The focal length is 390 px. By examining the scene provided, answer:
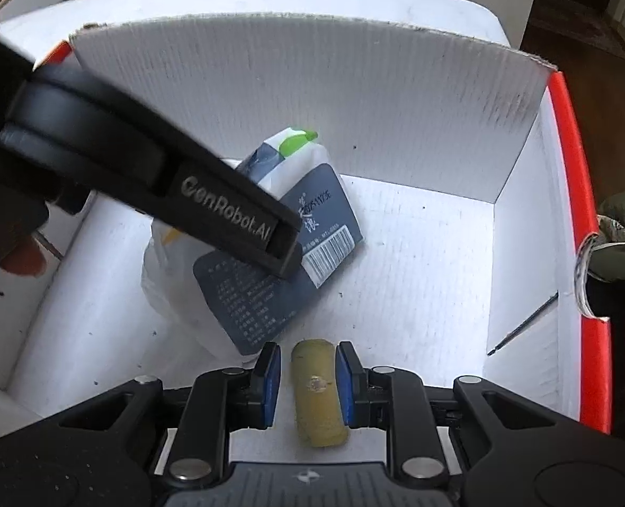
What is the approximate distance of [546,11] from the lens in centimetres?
178.4

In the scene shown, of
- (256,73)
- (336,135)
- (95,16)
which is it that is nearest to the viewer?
(256,73)

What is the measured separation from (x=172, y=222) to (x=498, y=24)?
0.440m

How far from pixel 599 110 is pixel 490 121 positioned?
1774 mm

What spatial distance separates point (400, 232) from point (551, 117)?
0.110m

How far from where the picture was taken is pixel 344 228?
0.670 ft

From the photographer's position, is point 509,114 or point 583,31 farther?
point 583,31

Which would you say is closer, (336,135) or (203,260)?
(203,260)

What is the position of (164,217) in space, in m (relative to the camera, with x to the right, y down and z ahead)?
(-0.031, -0.008, 0.078)

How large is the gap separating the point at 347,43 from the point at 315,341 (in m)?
0.143

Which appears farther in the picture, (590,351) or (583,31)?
(583,31)

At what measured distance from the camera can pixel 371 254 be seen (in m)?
0.221

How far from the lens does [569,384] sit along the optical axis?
9.4cm

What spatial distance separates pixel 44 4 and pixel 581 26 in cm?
269.1

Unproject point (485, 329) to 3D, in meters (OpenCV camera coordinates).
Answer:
(0.093, 0.041, 0.195)

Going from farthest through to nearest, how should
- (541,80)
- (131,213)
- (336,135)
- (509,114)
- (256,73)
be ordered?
(131,213)
(336,135)
(256,73)
(509,114)
(541,80)

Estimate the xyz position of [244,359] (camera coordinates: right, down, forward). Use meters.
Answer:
(-0.033, 0.051, 0.185)

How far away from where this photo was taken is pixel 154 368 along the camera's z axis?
0.194 metres

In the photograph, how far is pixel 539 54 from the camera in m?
1.551

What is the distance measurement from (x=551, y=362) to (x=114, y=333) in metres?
0.214

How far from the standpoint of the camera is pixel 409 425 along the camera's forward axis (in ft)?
0.227

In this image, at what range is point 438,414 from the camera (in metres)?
0.085

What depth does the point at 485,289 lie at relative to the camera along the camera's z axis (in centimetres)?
20.6
